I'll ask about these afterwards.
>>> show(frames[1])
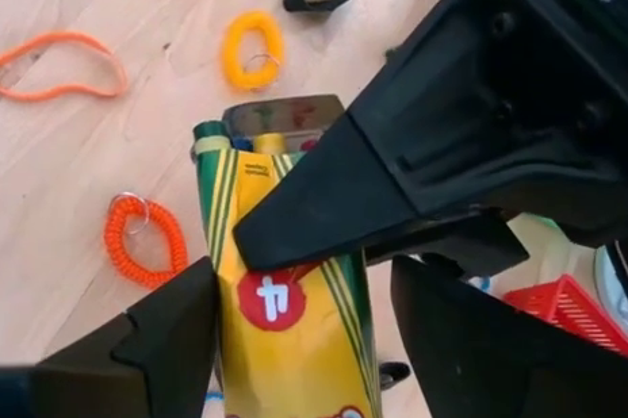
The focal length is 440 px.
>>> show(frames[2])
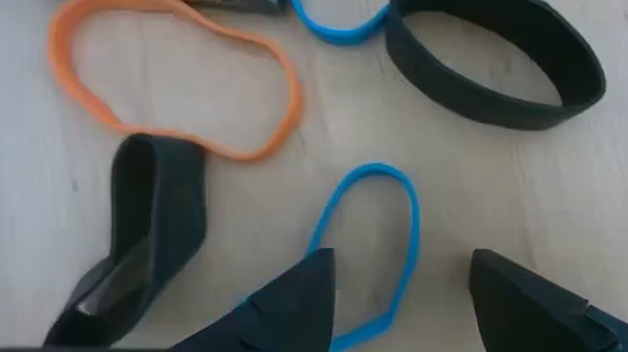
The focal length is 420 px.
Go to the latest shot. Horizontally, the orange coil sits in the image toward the left.
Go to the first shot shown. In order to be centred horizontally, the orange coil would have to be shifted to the right.
